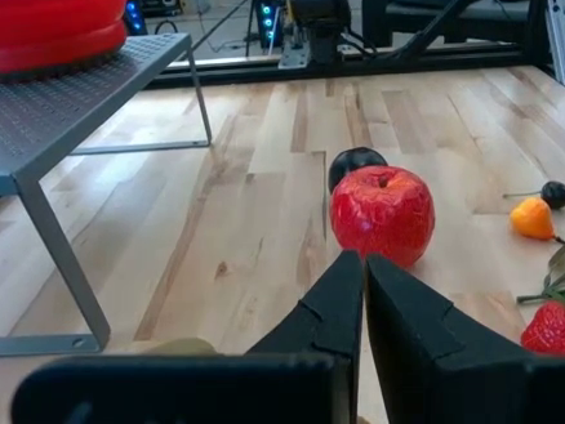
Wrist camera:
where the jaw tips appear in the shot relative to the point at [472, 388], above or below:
above
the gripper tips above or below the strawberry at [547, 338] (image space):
above
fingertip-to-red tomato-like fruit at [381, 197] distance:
19 centimetres
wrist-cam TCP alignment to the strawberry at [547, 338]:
right 12 centimetres / down 11 centimetres
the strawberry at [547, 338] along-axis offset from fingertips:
10 centimetres
